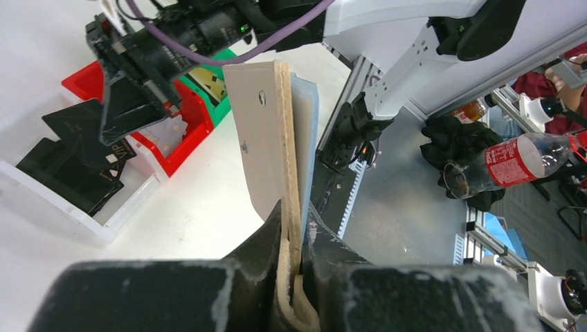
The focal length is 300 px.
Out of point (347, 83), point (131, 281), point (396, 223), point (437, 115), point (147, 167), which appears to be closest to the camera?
point (131, 281)

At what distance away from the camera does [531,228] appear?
276.4 centimetres

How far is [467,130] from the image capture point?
2.848 feet

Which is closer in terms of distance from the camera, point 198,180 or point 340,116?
point 198,180

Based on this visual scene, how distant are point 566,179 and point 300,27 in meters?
4.446

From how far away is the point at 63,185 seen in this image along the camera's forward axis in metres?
0.401

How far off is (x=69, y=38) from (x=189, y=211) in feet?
1.134

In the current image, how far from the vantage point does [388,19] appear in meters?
0.337

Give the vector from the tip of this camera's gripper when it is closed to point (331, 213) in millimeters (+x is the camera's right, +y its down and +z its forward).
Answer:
(70, 78, 474)

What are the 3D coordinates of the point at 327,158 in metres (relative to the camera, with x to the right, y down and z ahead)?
(0.065, -0.018, 0.663)

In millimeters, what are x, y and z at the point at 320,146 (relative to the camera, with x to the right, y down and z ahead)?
(51, -45, 674)

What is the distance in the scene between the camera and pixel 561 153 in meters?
0.638

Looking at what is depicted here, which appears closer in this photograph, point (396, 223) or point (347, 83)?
point (396, 223)

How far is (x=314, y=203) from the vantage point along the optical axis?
2.010ft

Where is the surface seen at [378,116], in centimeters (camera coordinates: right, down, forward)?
(15.4, -9.7, 57.6)

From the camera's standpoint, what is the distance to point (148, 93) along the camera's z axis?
298 millimetres

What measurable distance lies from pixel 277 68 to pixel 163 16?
25.6cm

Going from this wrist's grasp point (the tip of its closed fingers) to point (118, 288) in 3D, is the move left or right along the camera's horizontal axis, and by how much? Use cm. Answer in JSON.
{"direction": "left", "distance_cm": 1.8}

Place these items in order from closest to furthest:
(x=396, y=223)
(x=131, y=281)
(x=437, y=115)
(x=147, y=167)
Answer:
(x=131, y=281) < (x=147, y=167) < (x=396, y=223) < (x=437, y=115)

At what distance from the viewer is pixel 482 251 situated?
838 millimetres

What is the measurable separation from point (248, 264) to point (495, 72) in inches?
35.26

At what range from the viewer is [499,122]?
49.23 inches

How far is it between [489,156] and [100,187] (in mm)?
804

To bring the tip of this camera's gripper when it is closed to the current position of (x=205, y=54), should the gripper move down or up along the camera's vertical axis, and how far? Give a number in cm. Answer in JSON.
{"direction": "up", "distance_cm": 13.5}

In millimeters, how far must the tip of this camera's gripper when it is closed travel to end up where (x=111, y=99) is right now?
257

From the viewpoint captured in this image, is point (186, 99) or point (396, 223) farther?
point (396, 223)

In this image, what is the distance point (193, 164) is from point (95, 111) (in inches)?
7.97
